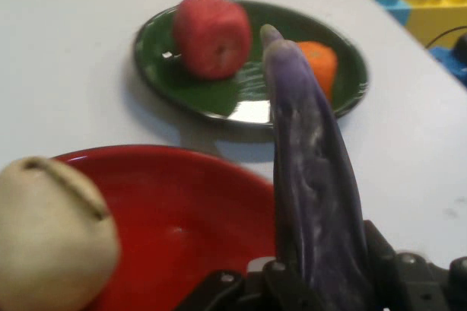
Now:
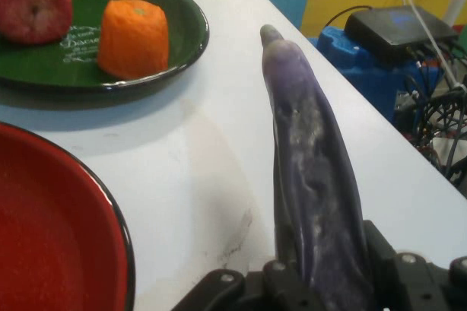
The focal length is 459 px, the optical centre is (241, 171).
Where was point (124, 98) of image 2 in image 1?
hidden
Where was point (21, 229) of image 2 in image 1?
[241, 249]
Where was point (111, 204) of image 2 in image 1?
hidden
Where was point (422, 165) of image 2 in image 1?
out of view
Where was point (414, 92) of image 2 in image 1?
out of view
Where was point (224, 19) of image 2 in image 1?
[366, 52]
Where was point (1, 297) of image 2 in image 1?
hidden
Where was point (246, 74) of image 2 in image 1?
[396, 110]
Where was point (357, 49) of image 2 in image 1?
[466, 71]
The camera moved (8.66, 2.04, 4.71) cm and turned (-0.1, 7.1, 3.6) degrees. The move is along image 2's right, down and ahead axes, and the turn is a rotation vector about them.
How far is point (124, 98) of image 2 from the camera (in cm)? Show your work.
In image 1: hidden, so can't triangulate
Depth ≈ 36.1 cm
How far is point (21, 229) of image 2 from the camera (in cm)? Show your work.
In image 1: (241, 249)
Lens distortion: small
With the camera's turn undone = (241, 249) rotated by (0.1, -7.1, -3.6) degrees = (189, 250)
Disparity in x = 189 - 21 = 168 px
Pixels from centre = 189 - 241 = -52 px
Depth = (focal length × move right - pixels from centre × move ahead) / disparity = (459 × 8.66 - (-52) × 4.71) / 168 = (3974.94 - (-244.92)) / 168 = 4219.86 / 168 = 25.1 cm
